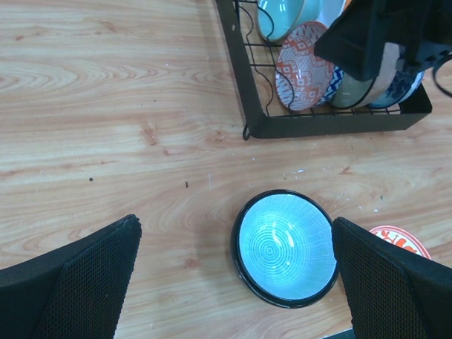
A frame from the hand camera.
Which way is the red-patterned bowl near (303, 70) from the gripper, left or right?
right
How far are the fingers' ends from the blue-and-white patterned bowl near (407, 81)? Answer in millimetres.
406 millimetres
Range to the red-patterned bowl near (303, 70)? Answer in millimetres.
438 millimetres
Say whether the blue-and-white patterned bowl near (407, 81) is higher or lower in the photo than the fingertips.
higher
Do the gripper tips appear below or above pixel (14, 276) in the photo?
above
